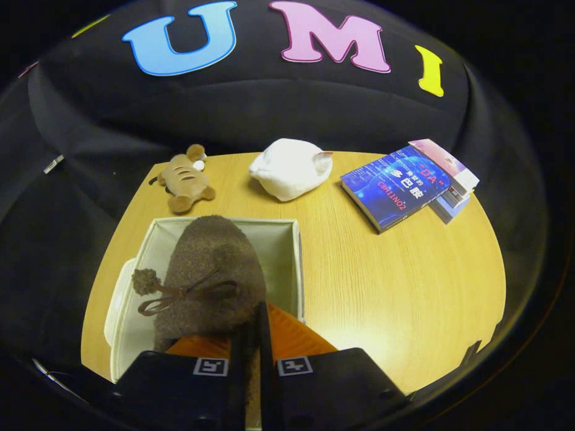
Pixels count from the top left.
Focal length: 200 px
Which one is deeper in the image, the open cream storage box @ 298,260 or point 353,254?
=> Of point 353,254 and the open cream storage box @ 298,260, the more remote from the camera is point 353,254.
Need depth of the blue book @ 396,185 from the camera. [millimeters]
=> Looking through the camera, the blue book @ 396,185 is about 417 millimeters away.
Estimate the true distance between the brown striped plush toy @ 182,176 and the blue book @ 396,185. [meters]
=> The 3D distance between the brown striped plush toy @ 182,176 and the blue book @ 396,185 comes to 0.509 meters.
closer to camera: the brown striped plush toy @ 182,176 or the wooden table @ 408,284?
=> The nearer to the camera, of the brown striped plush toy @ 182,176 and the wooden table @ 408,284, is the wooden table.
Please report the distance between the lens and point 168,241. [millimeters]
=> Along the camera's viewing axis, point 168,241 is 255 millimeters out.
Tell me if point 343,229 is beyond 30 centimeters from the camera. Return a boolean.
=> true
